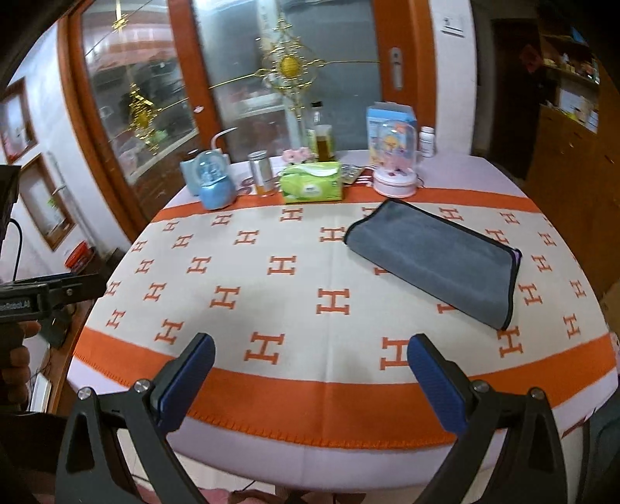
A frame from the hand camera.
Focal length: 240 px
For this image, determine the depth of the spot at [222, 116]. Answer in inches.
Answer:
Its depth is about 28.9 in.
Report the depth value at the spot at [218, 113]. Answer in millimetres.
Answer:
Its depth is about 721 mm.
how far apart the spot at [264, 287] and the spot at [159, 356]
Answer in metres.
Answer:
Best guess: 0.210 m.
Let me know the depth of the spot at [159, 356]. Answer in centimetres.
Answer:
It's 30.0 cm away.
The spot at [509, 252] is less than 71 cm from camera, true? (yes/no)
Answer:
yes
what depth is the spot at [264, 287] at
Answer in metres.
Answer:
It's roughly 0.374 m from the lens.
